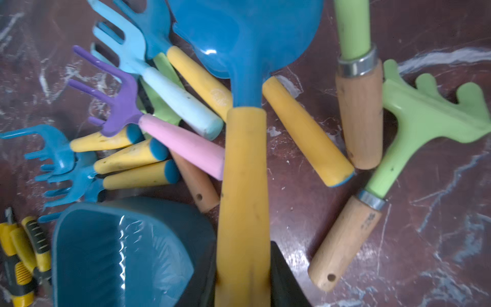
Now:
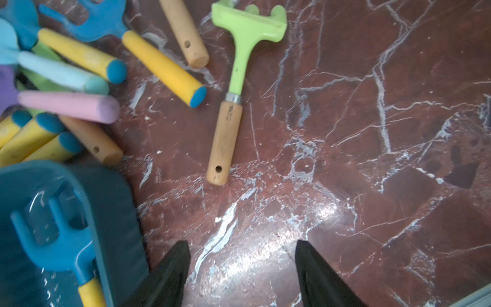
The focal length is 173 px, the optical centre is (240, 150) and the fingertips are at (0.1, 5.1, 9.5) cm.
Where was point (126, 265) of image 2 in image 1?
out of view
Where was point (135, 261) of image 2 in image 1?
out of view
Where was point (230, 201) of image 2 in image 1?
[322, 299]
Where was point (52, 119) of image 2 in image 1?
[161, 146]
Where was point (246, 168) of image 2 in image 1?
[357, 274]
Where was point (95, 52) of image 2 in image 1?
[225, 92]
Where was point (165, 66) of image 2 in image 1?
[314, 136]
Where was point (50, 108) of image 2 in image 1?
[168, 144]
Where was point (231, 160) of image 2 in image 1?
[346, 267]
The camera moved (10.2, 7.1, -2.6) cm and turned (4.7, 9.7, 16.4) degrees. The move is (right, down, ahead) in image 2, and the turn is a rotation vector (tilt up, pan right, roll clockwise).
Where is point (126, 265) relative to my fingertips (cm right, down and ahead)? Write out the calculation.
Match in image 1: out of view, so can't triangulate
Depth by eye ~ 16.7 cm
Right of the camera ~ -11.0 cm
Down from the camera ~ 10.3 cm
Offset = (right, down, depth) - fingertips = (-11.0, 10.3, 16.7) - (0.1, 5.1, 9.5) = (-11.1, 5.2, 7.2) cm
Between the fingers? no
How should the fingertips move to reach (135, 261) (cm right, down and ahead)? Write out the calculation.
Match in image 1: out of view, so can't triangulate
Depth by eye ~ 18.1 cm
Right of the camera ~ -11.1 cm
Down from the camera ~ 10.8 cm
Offset = (right, down, depth) - fingertips = (-11.1, 10.8, 18.1) - (0.1, 5.1, 9.5) = (-11.2, 5.7, 8.6) cm
Between the fingers? no
